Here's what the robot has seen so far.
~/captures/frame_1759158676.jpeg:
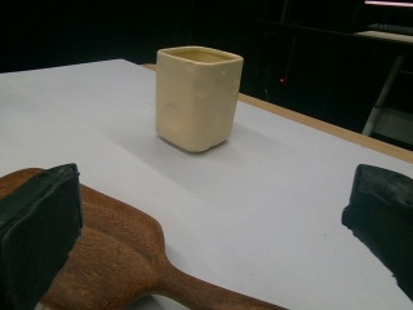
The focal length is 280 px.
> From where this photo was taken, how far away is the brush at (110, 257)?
Approximately 15.5 cm
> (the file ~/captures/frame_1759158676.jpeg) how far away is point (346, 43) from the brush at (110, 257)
Approximately 115.4 cm
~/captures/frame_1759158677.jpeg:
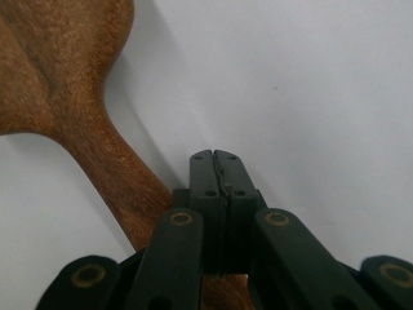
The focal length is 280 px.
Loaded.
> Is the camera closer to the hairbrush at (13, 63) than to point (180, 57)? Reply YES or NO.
YES
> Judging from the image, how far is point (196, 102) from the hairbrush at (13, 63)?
Approximately 6.9 cm
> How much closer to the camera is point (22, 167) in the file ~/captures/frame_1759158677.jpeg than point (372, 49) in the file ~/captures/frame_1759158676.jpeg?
89.2 cm
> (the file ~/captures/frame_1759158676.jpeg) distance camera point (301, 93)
Approximately 192.3 cm
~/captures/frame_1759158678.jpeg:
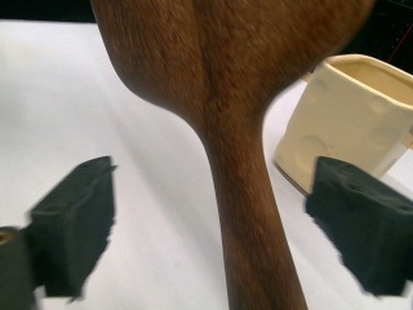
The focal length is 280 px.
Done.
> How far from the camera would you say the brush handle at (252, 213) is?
Approximately 10.3 cm
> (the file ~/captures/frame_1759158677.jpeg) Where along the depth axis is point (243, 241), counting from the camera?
Approximately 7.8 cm
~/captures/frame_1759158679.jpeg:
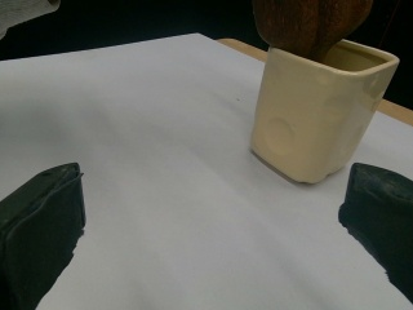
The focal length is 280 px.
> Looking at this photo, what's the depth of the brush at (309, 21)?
Approximately 21.1 cm
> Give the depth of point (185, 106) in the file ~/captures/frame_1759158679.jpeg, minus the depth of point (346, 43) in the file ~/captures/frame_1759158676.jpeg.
-68.1 cm
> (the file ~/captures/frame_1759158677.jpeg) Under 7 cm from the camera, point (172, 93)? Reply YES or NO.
NO
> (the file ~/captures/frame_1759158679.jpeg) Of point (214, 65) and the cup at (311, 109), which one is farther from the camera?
Point (214, 65)
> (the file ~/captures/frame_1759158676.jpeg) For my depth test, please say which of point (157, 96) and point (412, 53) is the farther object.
Point (412, 53)
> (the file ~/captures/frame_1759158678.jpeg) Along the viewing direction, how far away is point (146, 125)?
Approximately 29.3 cm
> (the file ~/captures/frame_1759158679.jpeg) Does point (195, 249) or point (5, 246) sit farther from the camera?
Point (195, 249)
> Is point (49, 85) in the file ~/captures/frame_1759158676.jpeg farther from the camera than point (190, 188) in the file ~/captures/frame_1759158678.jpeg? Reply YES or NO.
YES
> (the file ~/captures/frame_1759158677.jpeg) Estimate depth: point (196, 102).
Approximately 12.3 cm
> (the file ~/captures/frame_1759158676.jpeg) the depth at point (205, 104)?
Approximately 30.7 cm
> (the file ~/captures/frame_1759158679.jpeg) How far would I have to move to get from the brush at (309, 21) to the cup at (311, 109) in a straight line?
Approximately 6.4 cm
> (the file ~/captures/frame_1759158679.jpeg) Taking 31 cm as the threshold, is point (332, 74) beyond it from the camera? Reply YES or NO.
NO
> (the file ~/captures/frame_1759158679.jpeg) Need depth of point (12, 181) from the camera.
Approximately 23.9 cm
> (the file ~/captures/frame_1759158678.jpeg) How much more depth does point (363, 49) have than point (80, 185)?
Approximately 167.4 cm
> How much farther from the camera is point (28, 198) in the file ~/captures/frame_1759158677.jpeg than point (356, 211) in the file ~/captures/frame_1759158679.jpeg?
3.1 cm
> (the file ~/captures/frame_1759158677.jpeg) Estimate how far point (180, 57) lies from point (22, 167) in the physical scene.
Approximately 8.3 cm
